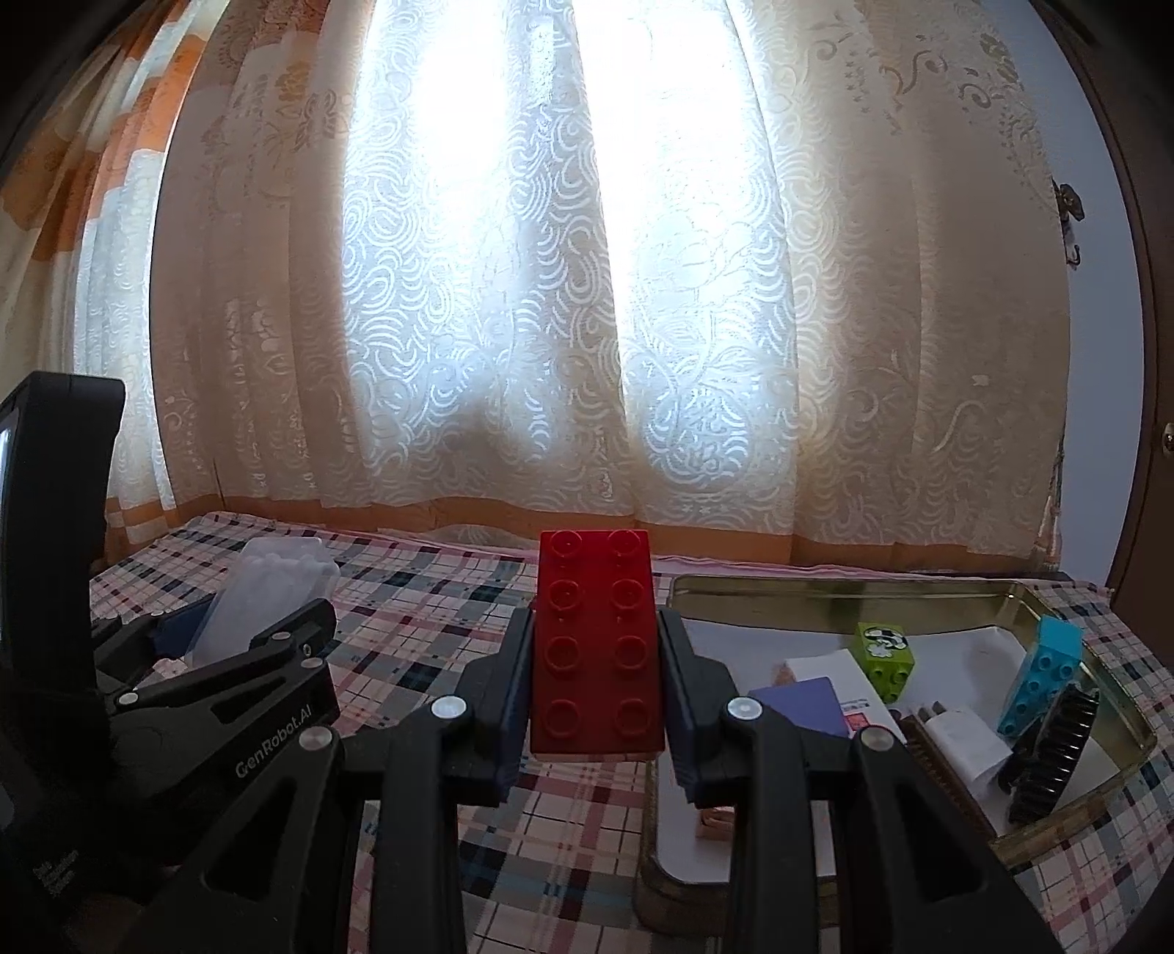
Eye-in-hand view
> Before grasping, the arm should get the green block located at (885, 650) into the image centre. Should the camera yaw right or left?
right
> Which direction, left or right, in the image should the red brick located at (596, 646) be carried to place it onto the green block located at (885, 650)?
right
